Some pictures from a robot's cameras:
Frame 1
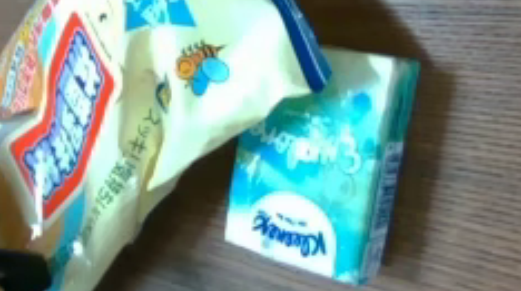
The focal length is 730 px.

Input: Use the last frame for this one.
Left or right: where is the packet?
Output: left
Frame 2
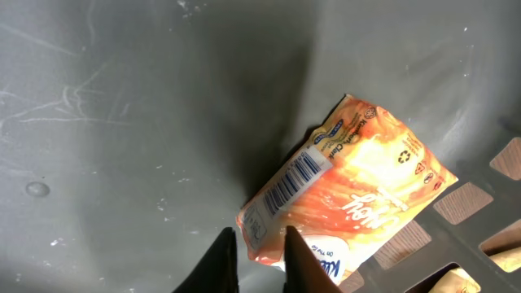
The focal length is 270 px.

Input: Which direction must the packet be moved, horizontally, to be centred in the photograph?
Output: left
